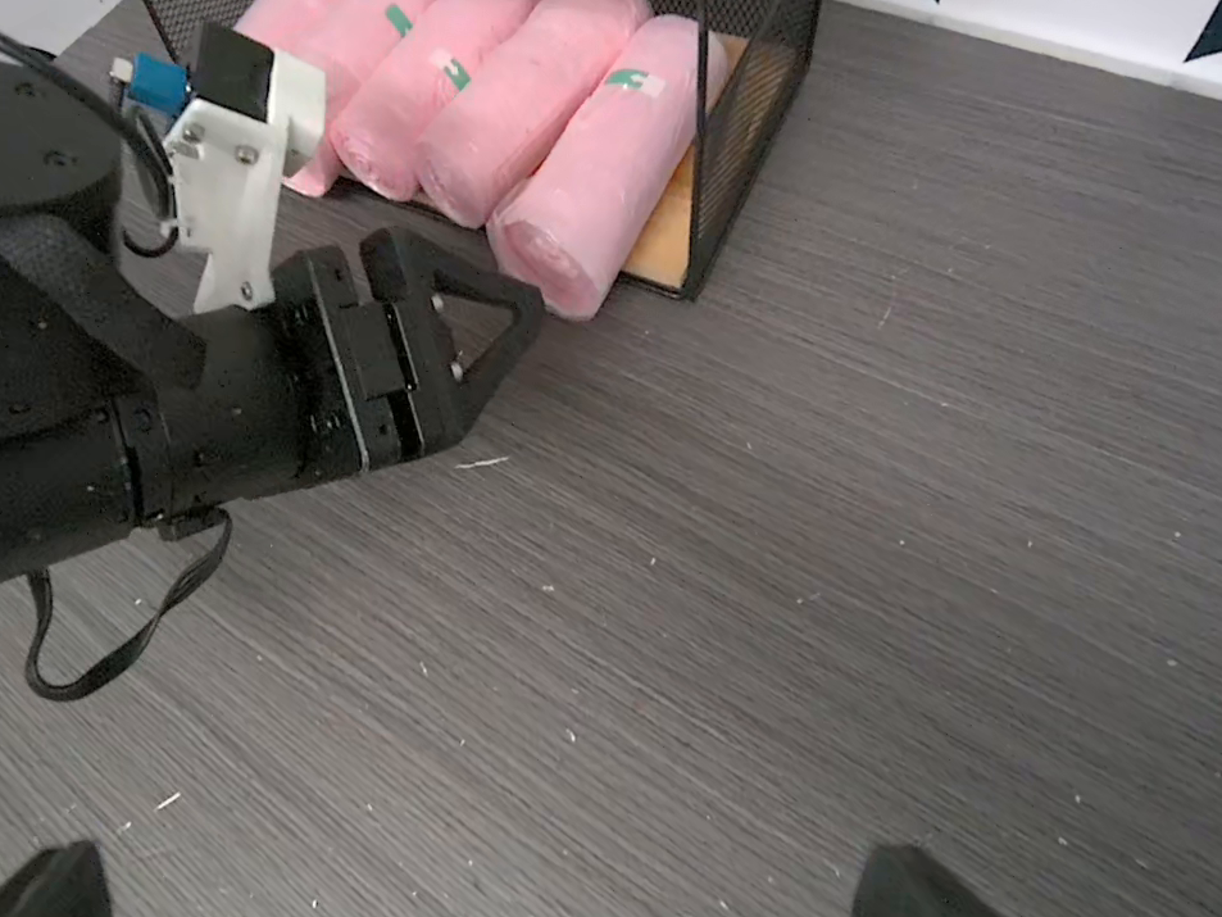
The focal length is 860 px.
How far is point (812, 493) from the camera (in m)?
0.346
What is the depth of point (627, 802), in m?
0.300
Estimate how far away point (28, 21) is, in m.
0.633
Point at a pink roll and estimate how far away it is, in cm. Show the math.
Position in the image: (562, 232)
Edges: (568, 124), (660, 195)
Apparent size = √((660 - 568)² + (195 - 124)²) = 116 px
Real size ≈ 5.1 cm
Distance = focal length × real size / apparent size = 860 × 5.1 / 116 = 37.8 cm
